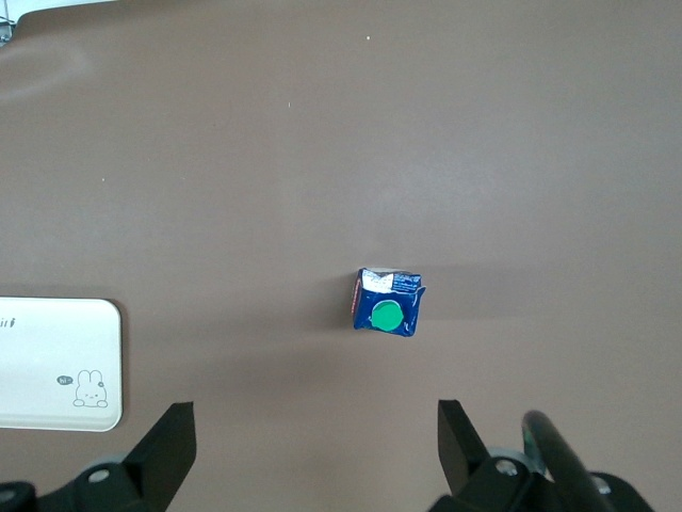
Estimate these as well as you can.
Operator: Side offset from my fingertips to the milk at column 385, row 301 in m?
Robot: 0.056 m to the right
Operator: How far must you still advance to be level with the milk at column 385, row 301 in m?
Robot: 0.264 m
